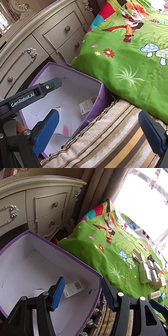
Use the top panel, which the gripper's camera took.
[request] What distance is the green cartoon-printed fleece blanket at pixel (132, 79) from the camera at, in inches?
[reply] 9
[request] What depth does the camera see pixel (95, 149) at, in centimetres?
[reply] 13
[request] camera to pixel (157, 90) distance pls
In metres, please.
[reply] 0.17
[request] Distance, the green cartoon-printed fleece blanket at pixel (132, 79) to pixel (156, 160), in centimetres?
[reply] 17
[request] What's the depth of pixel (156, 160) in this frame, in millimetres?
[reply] 85
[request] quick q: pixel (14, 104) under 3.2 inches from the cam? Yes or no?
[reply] no
